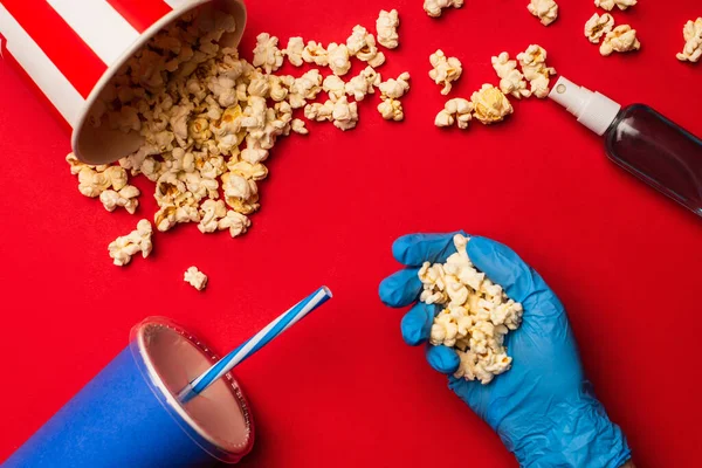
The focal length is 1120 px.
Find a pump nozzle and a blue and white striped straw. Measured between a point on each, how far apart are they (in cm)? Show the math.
Pump nozzle: pixel (585, 104), depth ≈ 68.2 cm
Blue and white striped straw: pixel (255, 343), depth ≈ 63.0 cm
Gap in the image plane ≈ 24.1 cm
Depth gap = 68.2 − 63.0 = 5.2 cm
Straight-line distance = √(gap in the image plane² + depth gap²) = √(24.1² + 5.2²) = 24.7 cm
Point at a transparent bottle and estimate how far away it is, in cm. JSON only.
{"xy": [640, 142], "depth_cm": 69.3}
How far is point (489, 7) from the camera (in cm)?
71.4
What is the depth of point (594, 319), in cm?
70.6
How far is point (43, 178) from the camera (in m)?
0.73
